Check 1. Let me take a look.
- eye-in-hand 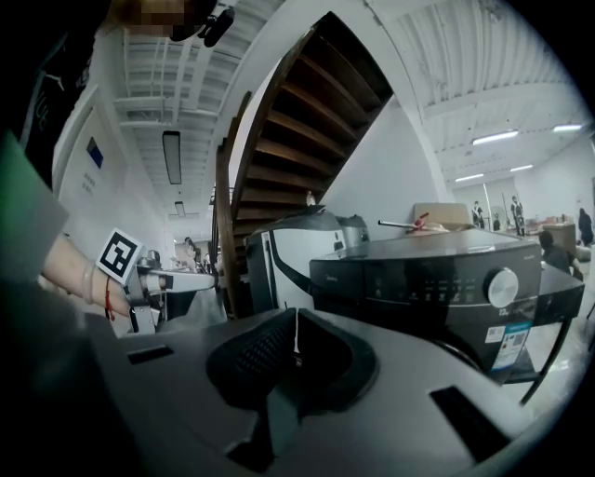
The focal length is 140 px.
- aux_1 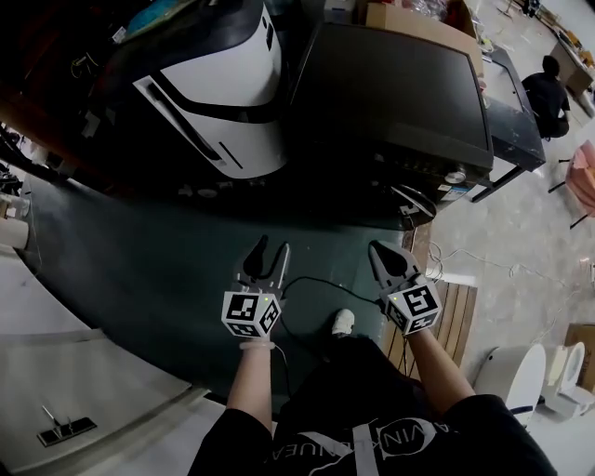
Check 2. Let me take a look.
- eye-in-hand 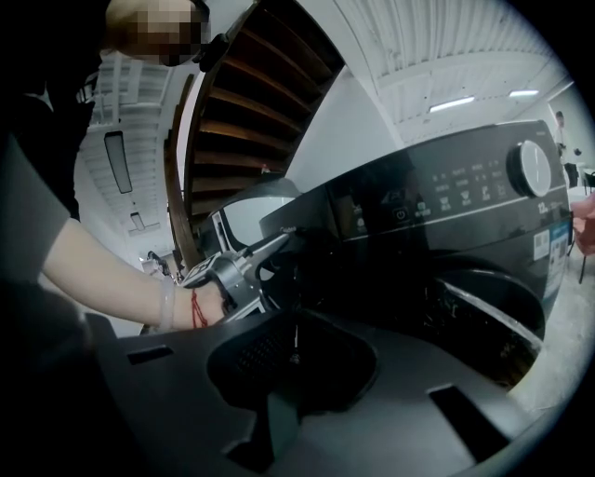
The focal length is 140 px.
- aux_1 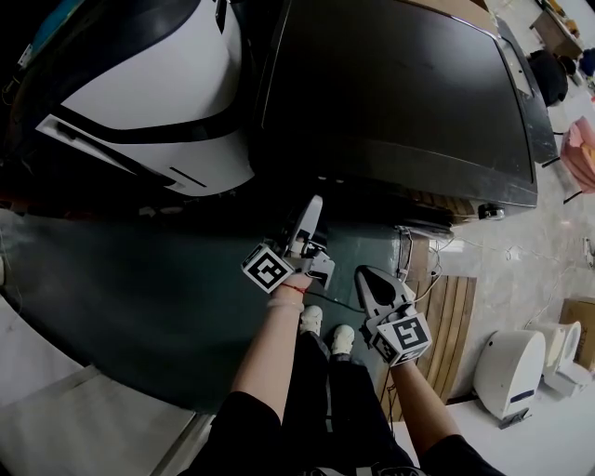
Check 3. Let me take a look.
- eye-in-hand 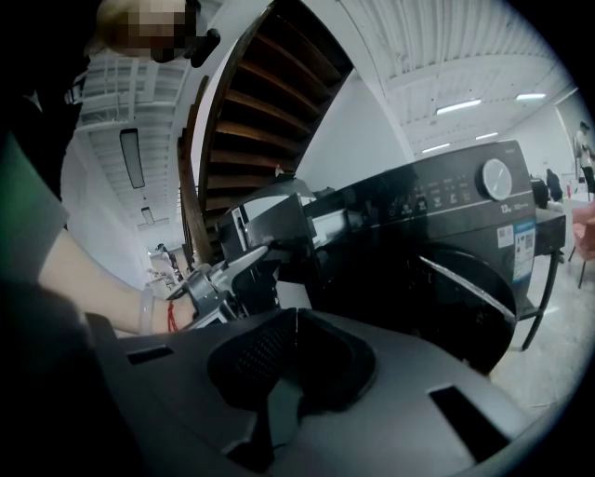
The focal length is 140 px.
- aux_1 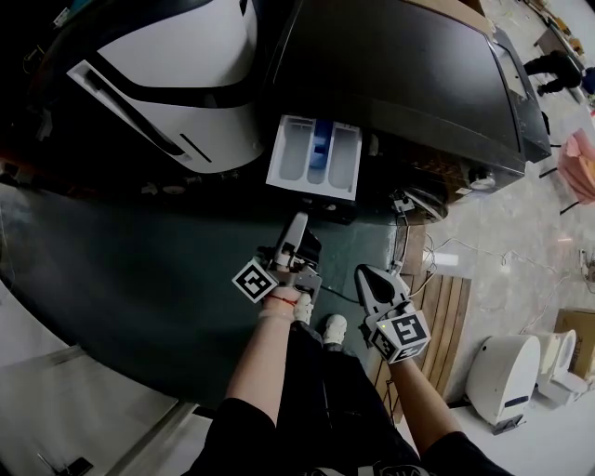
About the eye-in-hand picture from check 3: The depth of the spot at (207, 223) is 156 cm.
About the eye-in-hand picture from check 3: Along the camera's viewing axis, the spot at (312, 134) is 168 cm out.
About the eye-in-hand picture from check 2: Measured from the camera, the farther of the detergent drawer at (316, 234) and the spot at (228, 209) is the spot at (228, 209).
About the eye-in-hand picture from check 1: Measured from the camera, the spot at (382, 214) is 160 cm away.
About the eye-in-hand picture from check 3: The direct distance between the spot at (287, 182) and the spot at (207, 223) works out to 136 cm.
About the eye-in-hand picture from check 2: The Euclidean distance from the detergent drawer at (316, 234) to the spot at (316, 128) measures 192 cm.
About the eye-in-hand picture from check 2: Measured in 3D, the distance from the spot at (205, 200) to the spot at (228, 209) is 113 cm.
